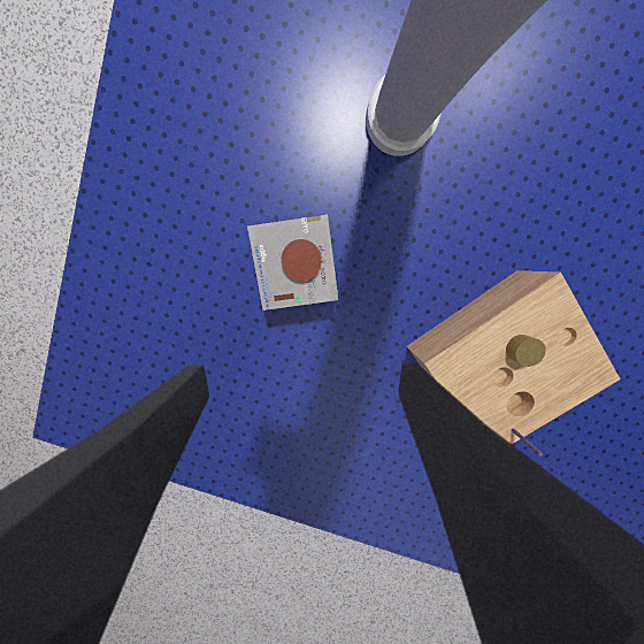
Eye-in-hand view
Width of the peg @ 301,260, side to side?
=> 4.8 cm
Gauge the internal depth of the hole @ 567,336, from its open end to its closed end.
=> 0.7 cm
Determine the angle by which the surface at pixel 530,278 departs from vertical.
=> 0 degrees
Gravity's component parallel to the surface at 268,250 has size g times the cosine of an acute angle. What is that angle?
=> 90 degrees
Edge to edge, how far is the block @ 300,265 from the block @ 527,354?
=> 13.5 cm
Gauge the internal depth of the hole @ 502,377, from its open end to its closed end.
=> 1.1 cm
